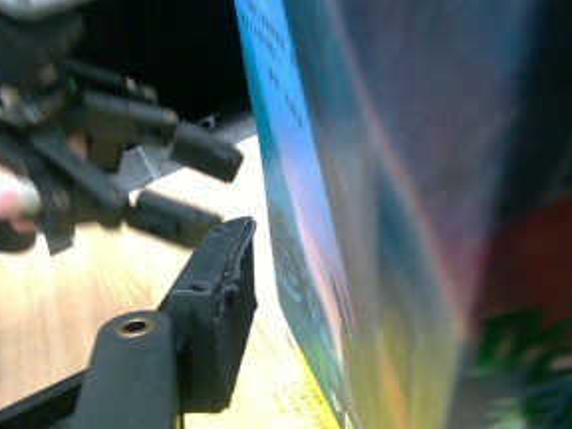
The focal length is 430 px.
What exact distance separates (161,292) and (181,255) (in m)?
0.04

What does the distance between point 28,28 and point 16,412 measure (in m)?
0.17

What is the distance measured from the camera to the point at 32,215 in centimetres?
17.7

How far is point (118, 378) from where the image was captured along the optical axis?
0.06 meters

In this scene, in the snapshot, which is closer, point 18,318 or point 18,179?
point 18,179

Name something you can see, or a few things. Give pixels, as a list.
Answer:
- book (487, 183)

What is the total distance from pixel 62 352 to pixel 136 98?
194 mm

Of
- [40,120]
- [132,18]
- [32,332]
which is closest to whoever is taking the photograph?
[40,120]

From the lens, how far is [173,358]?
0.06 m

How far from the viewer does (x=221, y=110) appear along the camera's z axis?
153.3 cm

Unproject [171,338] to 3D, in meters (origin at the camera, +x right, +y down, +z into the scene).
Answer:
(-0.018, 0.019, 0.068)

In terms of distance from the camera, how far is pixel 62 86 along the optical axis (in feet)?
0.71

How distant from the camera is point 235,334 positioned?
80mm

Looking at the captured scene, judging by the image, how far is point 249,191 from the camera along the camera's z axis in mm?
409

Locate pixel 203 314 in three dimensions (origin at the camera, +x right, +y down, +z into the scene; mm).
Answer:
(-13, 17, 71)

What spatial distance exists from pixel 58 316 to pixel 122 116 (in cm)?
19.3

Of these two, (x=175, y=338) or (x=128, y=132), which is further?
(x=128, y=132)

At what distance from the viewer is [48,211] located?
0.579 feet
